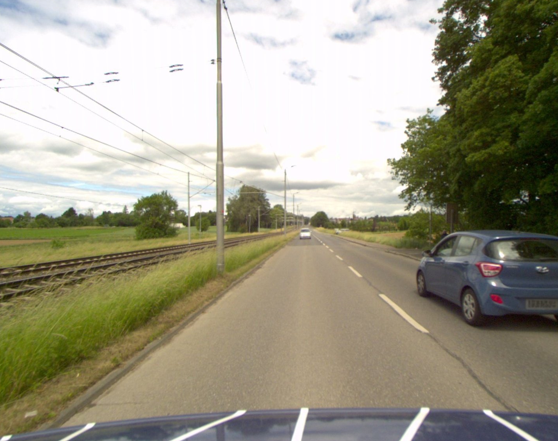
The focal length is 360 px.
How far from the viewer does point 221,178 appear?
10.5 metres

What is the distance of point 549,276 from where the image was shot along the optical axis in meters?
3.73

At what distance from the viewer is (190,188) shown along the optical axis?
43.8 meters

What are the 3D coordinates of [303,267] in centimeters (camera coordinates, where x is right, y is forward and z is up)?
(109, 1523, -202)

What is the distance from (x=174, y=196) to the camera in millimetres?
66036

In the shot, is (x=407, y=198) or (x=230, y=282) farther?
(x=407, y=198)

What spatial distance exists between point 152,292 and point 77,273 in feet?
29.6

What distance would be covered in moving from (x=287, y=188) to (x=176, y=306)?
3586 centimetres

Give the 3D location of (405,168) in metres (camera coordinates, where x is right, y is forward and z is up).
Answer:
(8.49, 23.22, 3.43)

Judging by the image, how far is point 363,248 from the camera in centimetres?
2810

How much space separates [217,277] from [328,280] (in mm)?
3464

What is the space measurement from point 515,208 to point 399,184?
6.72m

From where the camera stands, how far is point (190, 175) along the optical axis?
4391cm

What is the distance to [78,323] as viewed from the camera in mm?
4357

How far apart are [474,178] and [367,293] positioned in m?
11.4

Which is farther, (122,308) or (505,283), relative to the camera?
(122,308)

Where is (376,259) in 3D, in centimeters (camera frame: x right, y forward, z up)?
(510, 1818, -205)

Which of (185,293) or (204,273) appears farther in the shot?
(204,273)

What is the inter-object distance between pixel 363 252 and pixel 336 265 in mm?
9121

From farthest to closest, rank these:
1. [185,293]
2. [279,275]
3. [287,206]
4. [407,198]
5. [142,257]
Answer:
1. [287,206]
2. [407,198]
3. [142,257]
4. [279,275]
5. [185,293]

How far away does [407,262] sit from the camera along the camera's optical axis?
54.4 ft

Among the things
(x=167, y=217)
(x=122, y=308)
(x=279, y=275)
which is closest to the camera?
(x=122, y=308)

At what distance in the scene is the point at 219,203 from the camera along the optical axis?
34.2 feet
